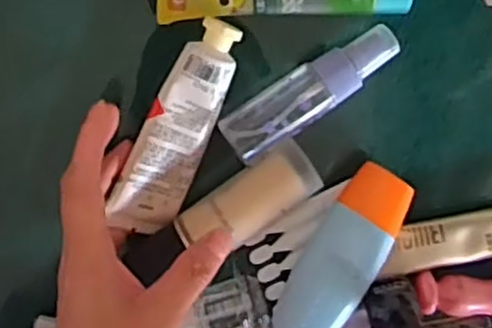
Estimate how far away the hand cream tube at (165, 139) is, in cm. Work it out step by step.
Edge pixels: (228, 23), (131, 231)
Actual size ≈ 12.7 cm
Size in pixels = √((228 − 131)² + (231 − 23)²) = 230 px
Focal length ≈ 720 px
Depth = focal length × actual size ÷ size in pixels = 720 × 12.7 ÷ 230 = 39.8 cm
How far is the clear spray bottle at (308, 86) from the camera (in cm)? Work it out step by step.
Edge pixels: (230, 146), (394, 34)
Actual size ≈ 11.3 cm
Size in pixels = √((394 − 230)² + (146 − 34)²) = 199 px
Depth = focal length × actual size ÷ size in pixels = 720 × 11.3 ÷ 199 = 40.9 cm
